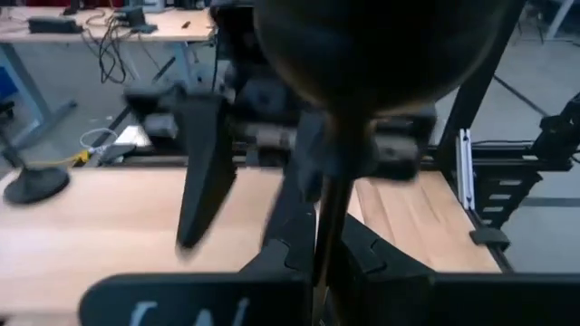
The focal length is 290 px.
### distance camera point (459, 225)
0.52 metres.

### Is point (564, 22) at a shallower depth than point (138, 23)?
No.

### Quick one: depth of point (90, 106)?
2.63 metres.

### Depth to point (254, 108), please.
0.17 metres.

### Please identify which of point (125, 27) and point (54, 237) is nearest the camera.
Point (54, 237).

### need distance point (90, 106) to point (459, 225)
3.06 metres.

